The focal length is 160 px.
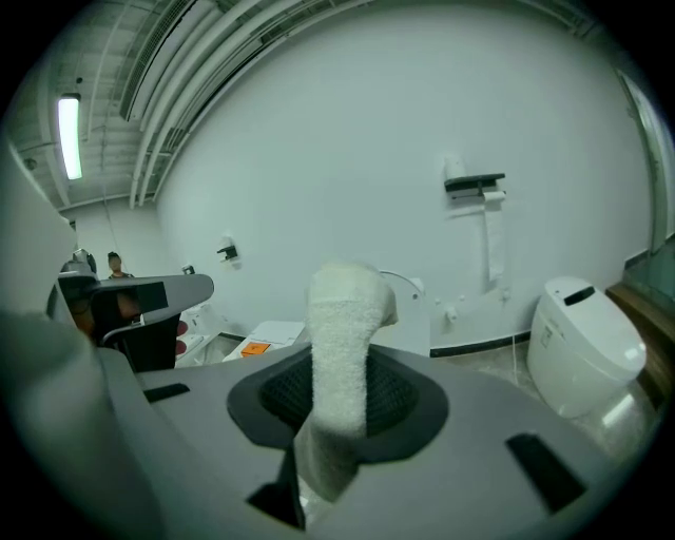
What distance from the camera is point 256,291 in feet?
4.344

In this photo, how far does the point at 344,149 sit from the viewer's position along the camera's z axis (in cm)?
74.6

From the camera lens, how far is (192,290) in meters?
0.113

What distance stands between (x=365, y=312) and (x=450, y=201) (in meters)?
0.857

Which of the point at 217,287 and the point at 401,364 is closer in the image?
the point at 401,364

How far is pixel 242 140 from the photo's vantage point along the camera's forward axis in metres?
0.922

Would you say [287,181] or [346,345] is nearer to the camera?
[346,345]

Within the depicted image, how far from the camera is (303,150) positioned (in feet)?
2.676

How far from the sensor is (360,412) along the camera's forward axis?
0.075 metres

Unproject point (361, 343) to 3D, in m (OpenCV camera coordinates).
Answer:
(0.013, 0.041, 0.081)

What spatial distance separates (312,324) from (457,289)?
0.965 m

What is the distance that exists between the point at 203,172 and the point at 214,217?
0.507m

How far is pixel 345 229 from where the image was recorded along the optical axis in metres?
0.887

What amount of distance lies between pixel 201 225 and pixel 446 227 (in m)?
2.116

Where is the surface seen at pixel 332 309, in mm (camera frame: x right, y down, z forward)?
(-3, 24, 87)

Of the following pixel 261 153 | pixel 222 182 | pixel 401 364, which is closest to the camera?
pixel 401 364

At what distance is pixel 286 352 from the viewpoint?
8.2 centimetres

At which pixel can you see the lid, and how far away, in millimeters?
[410,308], 542 millimeters

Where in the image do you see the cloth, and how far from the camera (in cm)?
[344,349], 7.9 cm
